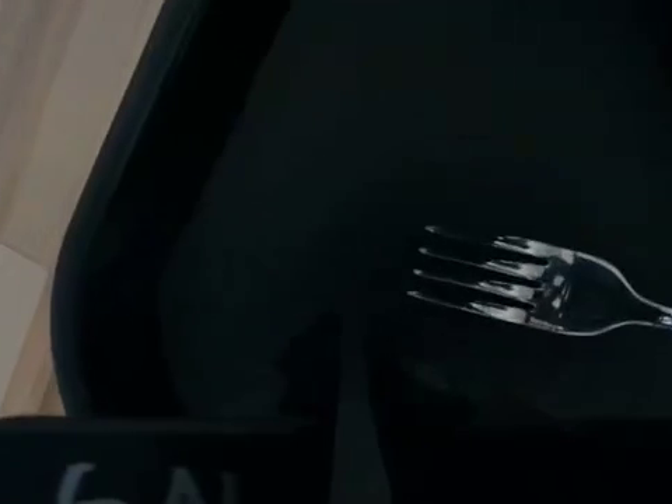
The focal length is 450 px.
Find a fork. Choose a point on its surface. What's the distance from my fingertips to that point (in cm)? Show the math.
Where the fingertips would meet: pixel (357, 335), depth ≈ 11.0 cm
Fork: pixel (559, 291), depth ≈ 12.4 cm
Ahead = object depth − fingertip depth = 12.4 − 11.0 = 1.4 cm
Right of the fingertips ≈ 5.7 cm
Down from the fingertips ≈ -0.9 cm
Distance = √(ahead² + right² + down²) = √(1.4² + 5.7² + (-0.9)²) = 5.9 cm
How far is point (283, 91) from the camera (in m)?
0.132
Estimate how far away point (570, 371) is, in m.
0.125
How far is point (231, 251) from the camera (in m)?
0.141
